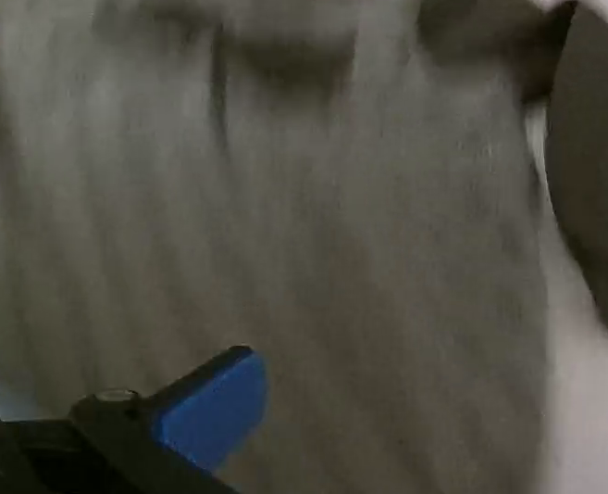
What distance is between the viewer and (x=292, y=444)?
21.7 cm

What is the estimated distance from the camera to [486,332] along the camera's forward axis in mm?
246

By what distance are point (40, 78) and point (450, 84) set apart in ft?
0.680

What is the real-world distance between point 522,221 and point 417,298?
0.064 metres

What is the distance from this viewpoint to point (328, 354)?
238mm

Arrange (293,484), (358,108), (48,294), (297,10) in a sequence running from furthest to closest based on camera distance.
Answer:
(297,10) → (358,108) → (48,294) → (293,484)

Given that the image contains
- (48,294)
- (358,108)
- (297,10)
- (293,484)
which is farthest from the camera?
(297,10)

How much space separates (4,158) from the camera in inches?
11.57

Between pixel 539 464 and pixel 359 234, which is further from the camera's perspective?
pixel 359 234

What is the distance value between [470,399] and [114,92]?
0.214 meters

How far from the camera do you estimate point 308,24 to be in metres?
0.358

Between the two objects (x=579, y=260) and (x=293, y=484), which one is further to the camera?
(x=579, y=260)

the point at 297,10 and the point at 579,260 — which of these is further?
the point at 297,10

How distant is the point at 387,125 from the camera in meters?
0.310

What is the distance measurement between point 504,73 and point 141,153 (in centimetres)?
18.3

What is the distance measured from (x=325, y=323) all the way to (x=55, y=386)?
10.1cm

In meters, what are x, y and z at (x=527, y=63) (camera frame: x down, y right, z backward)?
(-0.096, 0.114, -0.340)

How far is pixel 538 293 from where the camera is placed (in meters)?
0.259

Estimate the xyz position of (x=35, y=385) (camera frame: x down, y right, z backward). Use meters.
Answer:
(0.049, -0.098, -0.234)

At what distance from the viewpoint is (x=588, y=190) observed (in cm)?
29.6

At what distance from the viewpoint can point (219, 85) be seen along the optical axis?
32.4 centimetres

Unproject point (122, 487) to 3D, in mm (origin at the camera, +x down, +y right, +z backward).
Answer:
(29, -24, -81)

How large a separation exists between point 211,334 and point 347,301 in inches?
2.01
